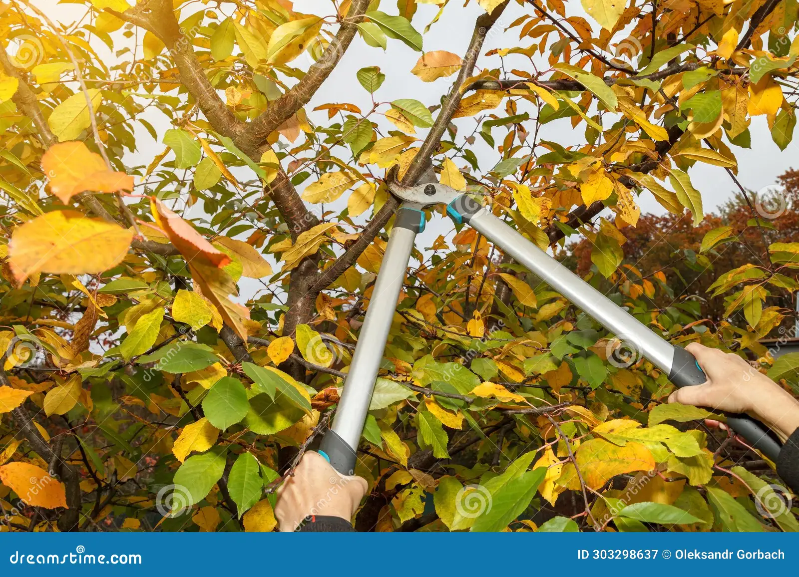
Along the viewing direction, how far away is the thick tree branch at (421, 156)?
905mm.
camera-to-gray rubber grip at (734, 420) minus camera-to-yellow leaf at (66, 245)?
291mm.
How far away from the viewer does the point at (699, 468) sit?
699mm.
How far is the point at (748, 104) from me, looking through this camera?
863mm.
Tell me if the point at (112, 244) is beyond 300mm from the camera. Reply YES or NO.
YES.
From the thick tree branch at (421, 156), how far is the gray rubber grip at (734, 420)?
499mm.
Under 330mm from the camera, the point at (714, 383)? Reply YES or NO.
NO.
